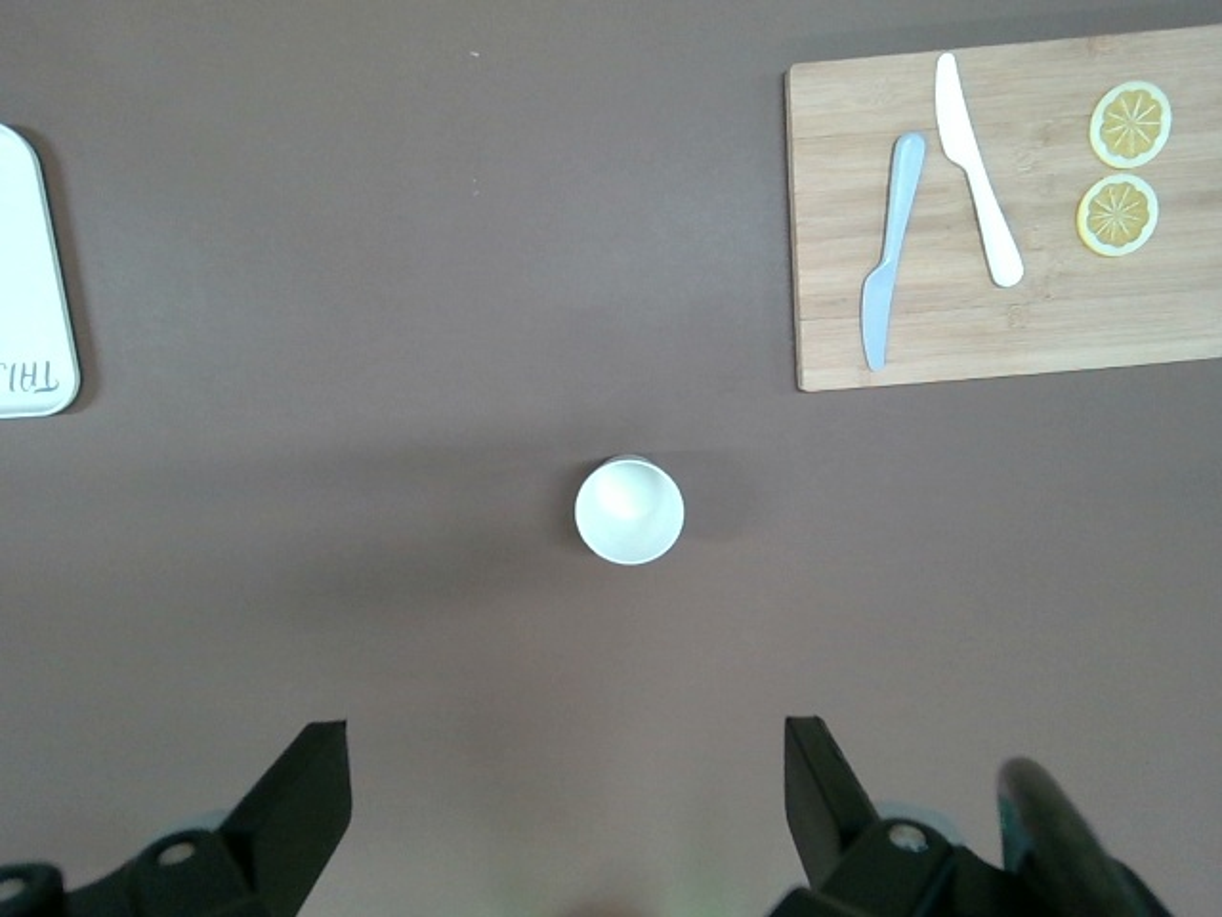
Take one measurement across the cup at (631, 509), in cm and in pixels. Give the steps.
Actual span ≈ 8.1 cm
Edges: (591, 550), (667, 474)
Span in pixels = √((667 - 591)² + (550 - 474)²) = 107 px
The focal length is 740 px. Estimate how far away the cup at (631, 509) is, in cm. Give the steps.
Distance from the camera = focal length × actual span / span in pixels = 740 × 8.1 / 107 = 56.0 cm
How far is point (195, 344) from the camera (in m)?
0.583
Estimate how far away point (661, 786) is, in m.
0.649
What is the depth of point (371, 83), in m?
0.549
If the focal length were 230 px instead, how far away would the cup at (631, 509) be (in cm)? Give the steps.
Distance from the camera = focal length × actual span / span in pixels = 230 × 8.1 / 107 = 17.4 cm
